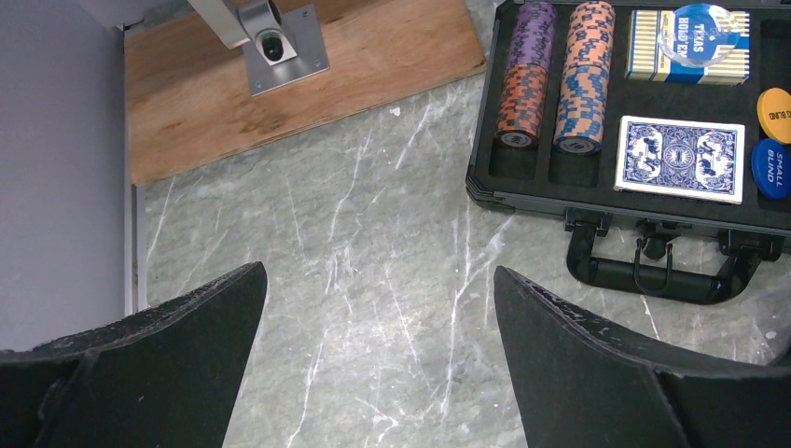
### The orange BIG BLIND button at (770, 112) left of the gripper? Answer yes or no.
No

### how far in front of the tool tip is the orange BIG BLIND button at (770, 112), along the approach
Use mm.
198

